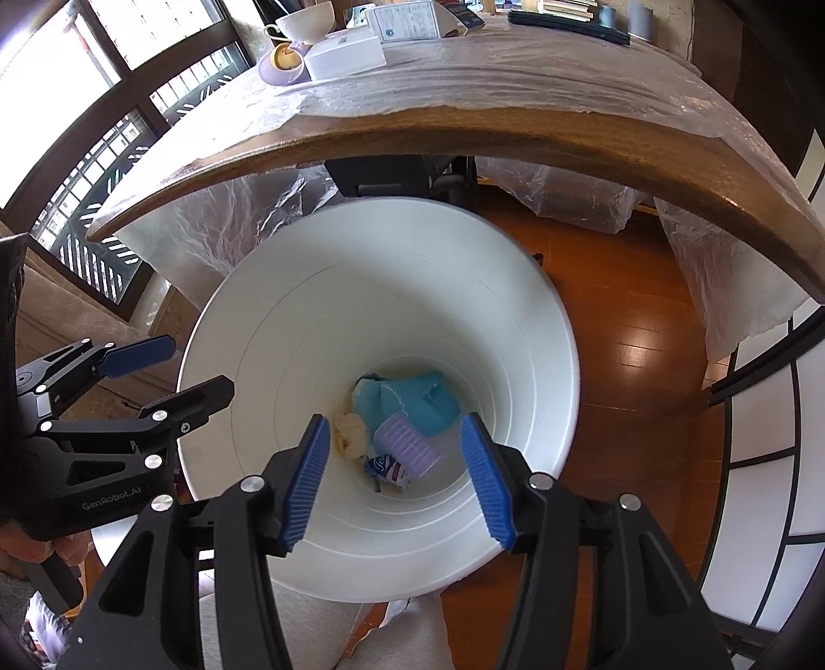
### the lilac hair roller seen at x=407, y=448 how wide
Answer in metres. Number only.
0.044

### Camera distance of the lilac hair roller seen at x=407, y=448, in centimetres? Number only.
36.4

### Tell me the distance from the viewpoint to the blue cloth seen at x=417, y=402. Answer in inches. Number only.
14.7

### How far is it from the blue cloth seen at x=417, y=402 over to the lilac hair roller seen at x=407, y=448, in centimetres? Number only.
5.7

